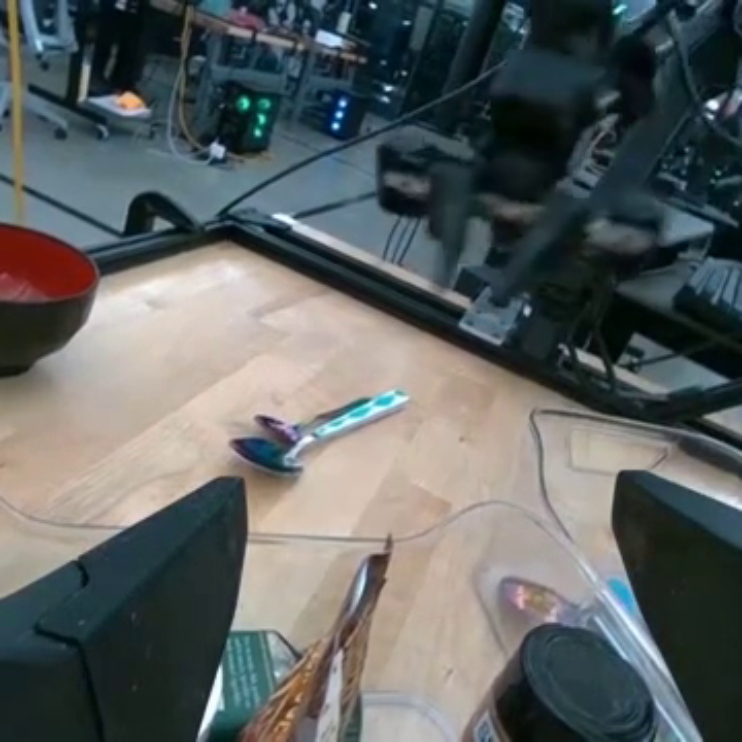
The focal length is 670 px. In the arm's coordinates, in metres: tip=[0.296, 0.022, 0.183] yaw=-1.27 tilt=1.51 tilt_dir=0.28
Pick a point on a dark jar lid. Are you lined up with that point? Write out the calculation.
Dark jar lid: pixel (576, 681)
Where the gripper would land if it went straight down: below the image
Error right in the image ≈ 0.087 m
Error up in the image ≈ 0.053 m
Image right, in the arm's axes = (cos(yaw), sin(yaw)) = (cos(-1.27), sin(-1.27)) = (0.296, -0.955)
Image up, in the arm's axes = (-sin(yaw), cos(yaw)) = (0.955, 0.296)
Move = error right × image right + error up × image up = 0.087 × (0.296, -0.955) + 0.053 × (0.955, 0.296) = (0.076, -0.067) m
Goal = tip + move = (0.296, 0.022) + (0.076, -0.067) = (0.372, -0.045) m
Length of the move = √(0.076² + (-0.067)²) = 0.101 m
Lined up (within 0.02 m)? 0.101 ≥ 0.02, so no
